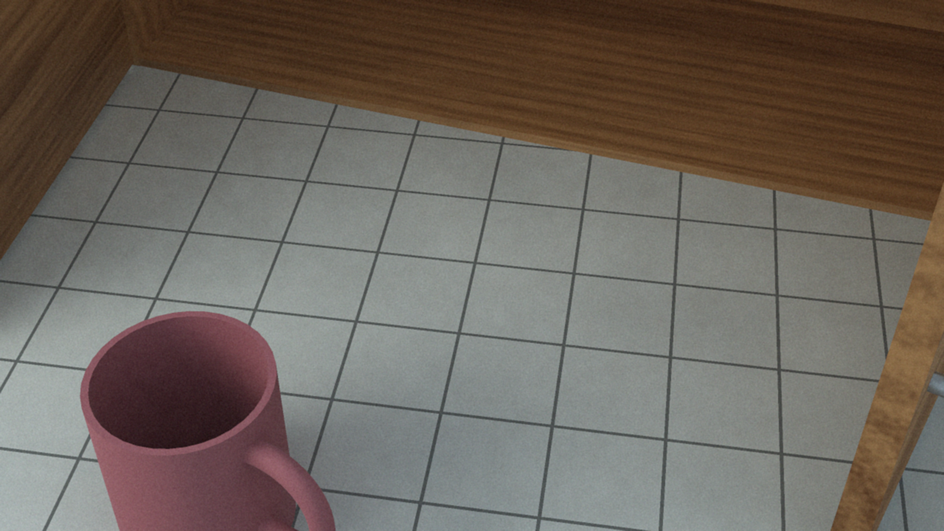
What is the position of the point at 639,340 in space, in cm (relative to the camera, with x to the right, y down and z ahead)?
(8.0, 3.6, 61.4)

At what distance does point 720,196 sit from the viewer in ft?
2.27

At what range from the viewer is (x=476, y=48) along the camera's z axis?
788 mm

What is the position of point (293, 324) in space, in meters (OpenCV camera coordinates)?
(-0.087, 0.029, 0.621)

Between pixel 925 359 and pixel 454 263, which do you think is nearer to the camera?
pixel 925 359

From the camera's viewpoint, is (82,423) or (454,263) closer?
(82,423)

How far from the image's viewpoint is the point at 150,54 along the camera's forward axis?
0.78 meters

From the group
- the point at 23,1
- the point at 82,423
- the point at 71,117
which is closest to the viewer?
the point at 82,423

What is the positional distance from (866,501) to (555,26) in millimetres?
419

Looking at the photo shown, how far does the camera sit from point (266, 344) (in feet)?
1.64

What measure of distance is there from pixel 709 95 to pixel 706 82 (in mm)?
13

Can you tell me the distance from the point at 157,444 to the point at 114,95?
11.30 inches

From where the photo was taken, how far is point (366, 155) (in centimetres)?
71.9

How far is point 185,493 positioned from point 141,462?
2.2cm

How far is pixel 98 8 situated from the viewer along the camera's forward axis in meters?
0.72

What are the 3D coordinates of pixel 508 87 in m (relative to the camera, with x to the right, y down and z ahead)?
(0.022, -0.105, 0.758)

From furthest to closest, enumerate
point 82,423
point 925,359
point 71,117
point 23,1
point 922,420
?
point 71,117
point 23,1
point 82,423
point 922,420
point 925,359

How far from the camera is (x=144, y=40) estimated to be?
78.3 cm

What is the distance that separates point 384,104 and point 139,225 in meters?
0.16

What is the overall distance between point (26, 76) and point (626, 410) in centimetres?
34.5

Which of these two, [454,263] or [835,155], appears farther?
[835,155]

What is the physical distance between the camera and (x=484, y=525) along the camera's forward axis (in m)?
0.54

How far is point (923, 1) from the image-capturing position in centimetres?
79.4
